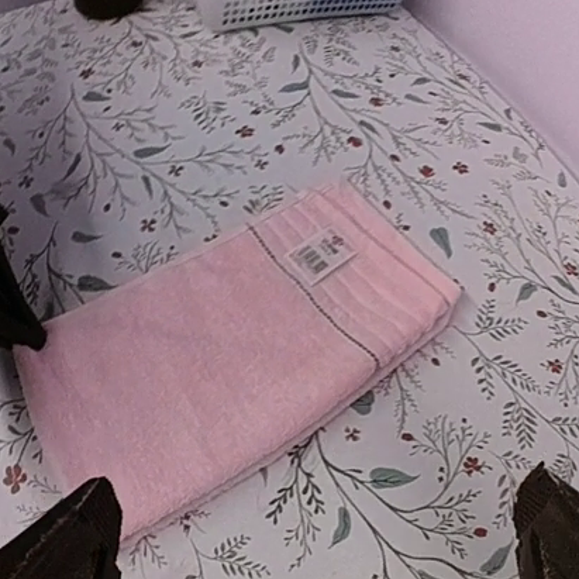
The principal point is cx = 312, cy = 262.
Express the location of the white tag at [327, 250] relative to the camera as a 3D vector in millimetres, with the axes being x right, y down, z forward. (12, -9, 372)
